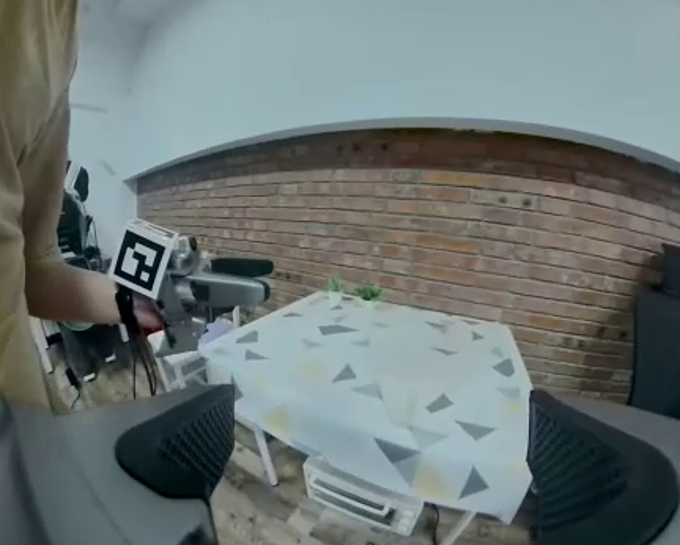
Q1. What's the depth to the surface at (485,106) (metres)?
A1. 0.518 metres

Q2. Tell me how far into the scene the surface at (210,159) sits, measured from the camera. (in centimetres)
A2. 131.6 centimetres

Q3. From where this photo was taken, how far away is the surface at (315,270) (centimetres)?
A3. 106.9 centimetres

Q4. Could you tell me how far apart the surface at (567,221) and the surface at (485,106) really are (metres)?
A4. 0.462 metres

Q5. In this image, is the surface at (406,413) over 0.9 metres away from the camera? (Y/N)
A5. N

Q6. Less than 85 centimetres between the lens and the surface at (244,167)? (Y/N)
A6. N

